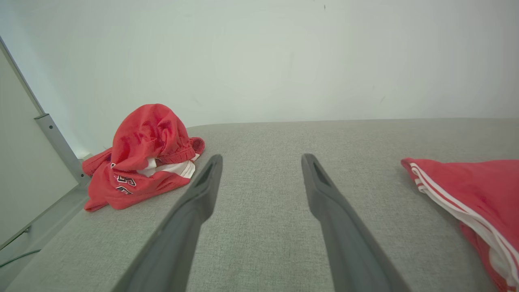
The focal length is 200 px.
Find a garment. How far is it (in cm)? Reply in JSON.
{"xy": [141, 168], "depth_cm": 25.1}
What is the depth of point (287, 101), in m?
0.629
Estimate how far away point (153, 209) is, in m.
0.270
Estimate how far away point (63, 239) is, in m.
0.254
